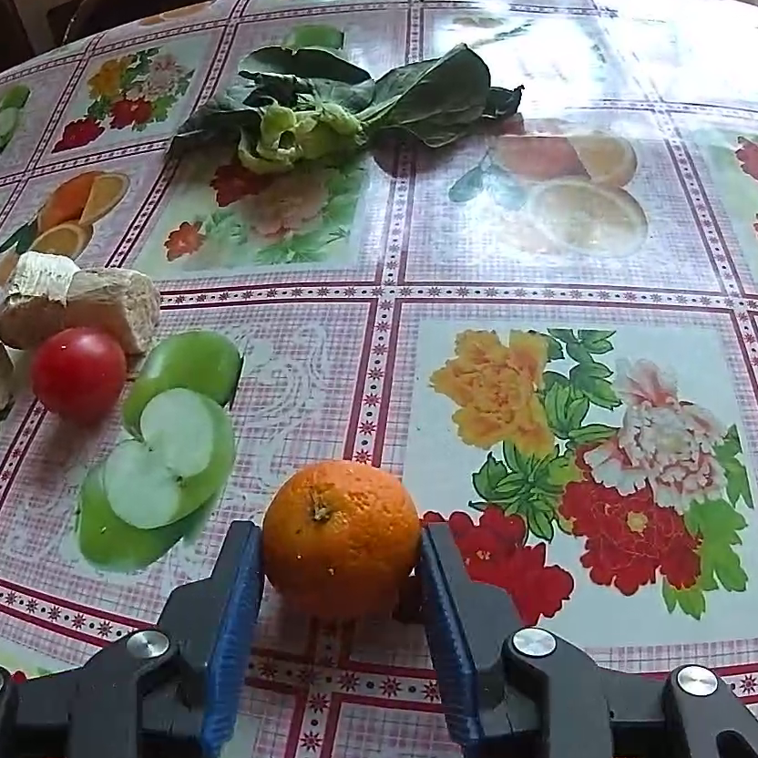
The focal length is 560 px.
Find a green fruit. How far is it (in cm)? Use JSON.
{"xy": [196, 360], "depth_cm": 18.5}
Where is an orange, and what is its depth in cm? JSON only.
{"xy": [338, 537], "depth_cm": 10.8}
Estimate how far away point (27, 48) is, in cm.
131.4
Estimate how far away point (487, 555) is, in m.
0.127
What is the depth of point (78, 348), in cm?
16.4
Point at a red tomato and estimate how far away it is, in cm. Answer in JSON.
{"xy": [80, 368], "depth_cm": 16.3}
